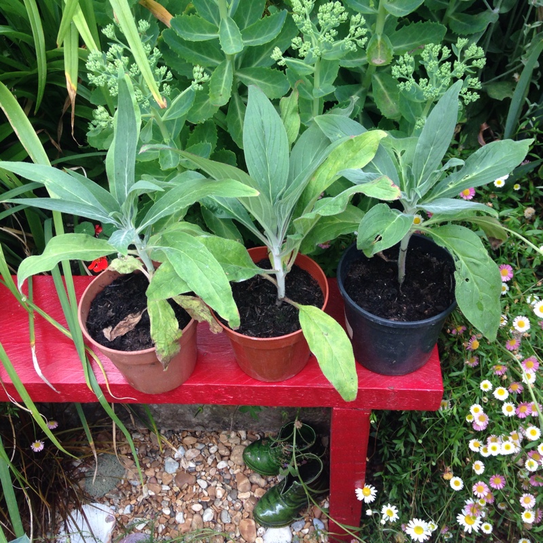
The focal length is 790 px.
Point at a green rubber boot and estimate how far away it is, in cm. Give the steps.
Pixel: (291, 494)
Opposite edges: (258, 523), (322, 465)
Apparent size = sqrt((322 - 258)**2 + (523 - 465)**2) = 86 px
Actual size ~ 13.9 cm
Depth = focal length * actual size / apparent size = 790 * 13.9 / 86 = 127.7 cm
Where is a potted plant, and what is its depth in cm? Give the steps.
Pixel: (292, 225)
Opposite edges: (284, 100), (301, 368)
Apparent size = sqrt((301 - 284)**2 + (368 - 100)**2) = 269 px
Actual size ~ 30.7 cm
Depth = focal length * actual size / apparent size = 790 * 30.7 / 269 = 90.2 cm
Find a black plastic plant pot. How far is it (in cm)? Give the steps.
Pixel: (386, 333)
Opposite edges: (394, 374), (412, 237)
Apparent size = sqrt((412 - 394)**2 + (374 - 237)**2) = 138 px
Actual size ~ 17.0 cm
Depth = focal length * actual size / apparent size = 790 * 17.0 / 138 = 97.3 cm
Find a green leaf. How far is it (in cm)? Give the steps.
Pixel: (123, 142)
Opposite edges: (119, 204), (129, 77)
Apparent size = sqrt((129 - 119)**2 + (204 - 77)**2) = 127 px
Actual size ~ 13.6 cm
Depth = focal length * actual size / apparent size = 790 * 13.6 / 127 = 84.6 cm
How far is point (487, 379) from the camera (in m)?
1.055
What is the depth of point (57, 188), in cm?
84.8
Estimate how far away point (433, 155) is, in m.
0.883
